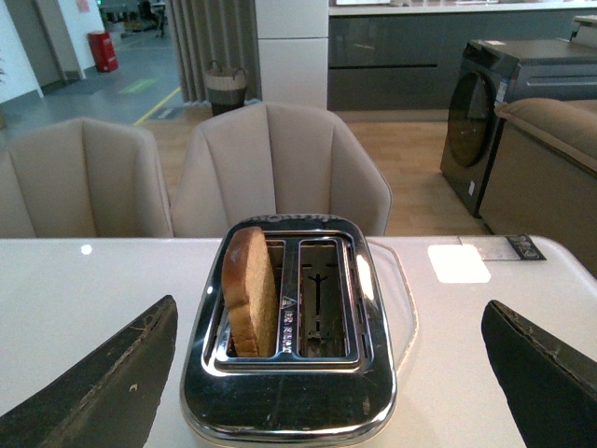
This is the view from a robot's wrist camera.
Question: Is the silver toaster at (x=324, y=392) less than 38 cm away from the gripper tips or not? True or false?
Answer: True.

Question: Tell me how much farther the gripper must advance to line up with the bread at (x=247, y=274). Round it.
Answer: 16 cm.

Question: The bread at (x=247, y=274) — left of the gripper or not? True or false?
Answer: True.

